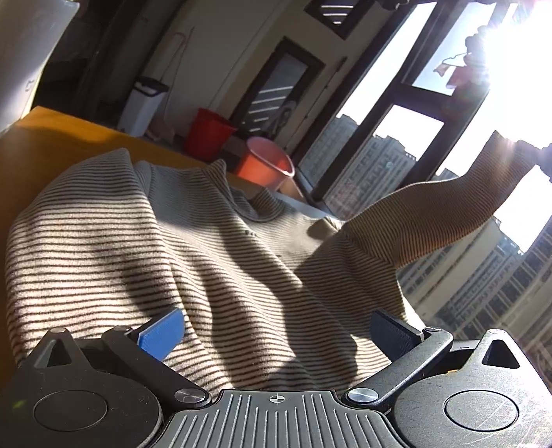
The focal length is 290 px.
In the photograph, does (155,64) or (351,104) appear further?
(351,104)

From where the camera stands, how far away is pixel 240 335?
0.156 m

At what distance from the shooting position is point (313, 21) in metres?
1.941

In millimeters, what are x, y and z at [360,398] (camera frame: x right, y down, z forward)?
(21, 42, 59)

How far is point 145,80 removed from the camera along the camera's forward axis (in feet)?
5.167

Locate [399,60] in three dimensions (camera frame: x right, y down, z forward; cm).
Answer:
(93.5, -126.2, 183.5)

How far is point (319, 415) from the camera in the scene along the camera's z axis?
0.053 m

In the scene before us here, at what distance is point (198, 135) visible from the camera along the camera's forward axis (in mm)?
1960

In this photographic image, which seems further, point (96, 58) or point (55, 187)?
point (96, 58)

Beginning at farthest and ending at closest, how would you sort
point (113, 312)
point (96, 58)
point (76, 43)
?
point (76, 43) > point (96, 58) > point (113, 312)

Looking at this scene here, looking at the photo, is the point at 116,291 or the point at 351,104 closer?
the point at 116,291

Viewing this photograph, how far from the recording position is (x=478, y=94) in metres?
1.041

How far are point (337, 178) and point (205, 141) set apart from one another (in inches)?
37.23

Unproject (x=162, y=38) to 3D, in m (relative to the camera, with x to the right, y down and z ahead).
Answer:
(-0.842, -1.400, 1.736)

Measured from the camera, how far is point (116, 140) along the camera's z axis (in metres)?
0.311

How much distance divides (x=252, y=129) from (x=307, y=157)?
520 millimetres

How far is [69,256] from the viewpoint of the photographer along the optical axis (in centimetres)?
11.6

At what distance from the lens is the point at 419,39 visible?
1478 mm

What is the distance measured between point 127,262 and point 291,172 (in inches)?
79.48

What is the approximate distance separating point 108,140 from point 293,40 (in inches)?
87.27

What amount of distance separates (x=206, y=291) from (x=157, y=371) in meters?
0.102

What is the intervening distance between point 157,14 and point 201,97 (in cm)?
76.7

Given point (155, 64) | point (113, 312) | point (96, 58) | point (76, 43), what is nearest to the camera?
point (113, 312)
